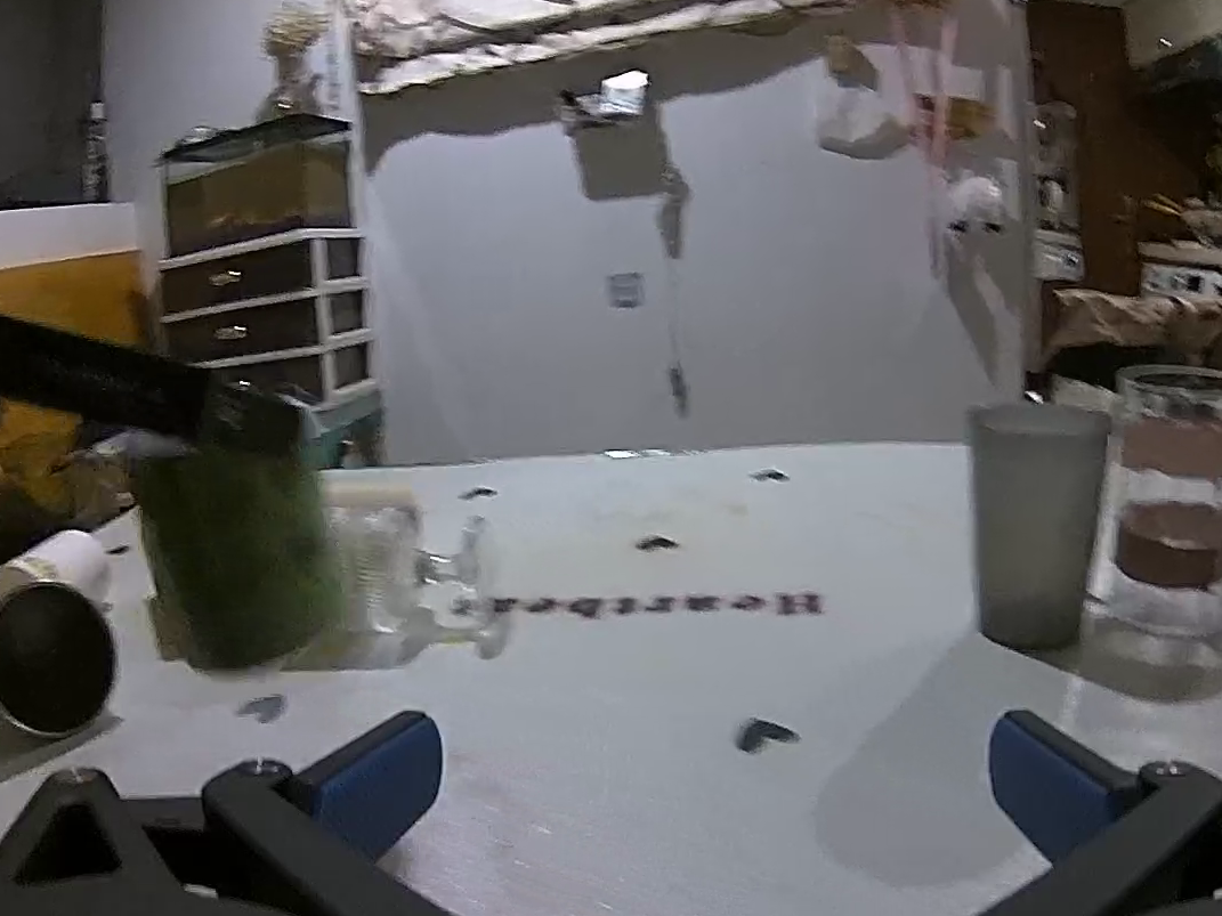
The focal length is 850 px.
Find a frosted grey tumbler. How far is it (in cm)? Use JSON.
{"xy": [1036, 460], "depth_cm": 36.8}
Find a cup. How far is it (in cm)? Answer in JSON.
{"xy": [1182, 423], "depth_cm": 36.3}
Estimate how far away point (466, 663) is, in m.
0.42
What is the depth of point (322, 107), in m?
1.28
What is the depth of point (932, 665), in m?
0.39
